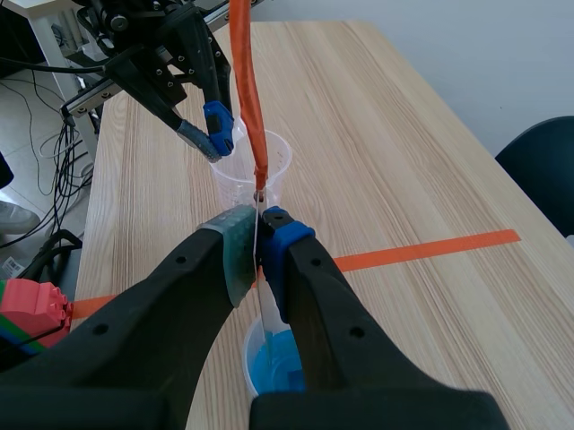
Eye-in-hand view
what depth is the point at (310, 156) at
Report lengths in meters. 0.53 meters
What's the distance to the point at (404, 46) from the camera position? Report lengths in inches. 39 inches
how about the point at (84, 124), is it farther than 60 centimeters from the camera yep
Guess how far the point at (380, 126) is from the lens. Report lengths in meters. 0.59 meters
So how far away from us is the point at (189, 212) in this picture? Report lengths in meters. 0.45 meters
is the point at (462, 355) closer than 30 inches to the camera yep
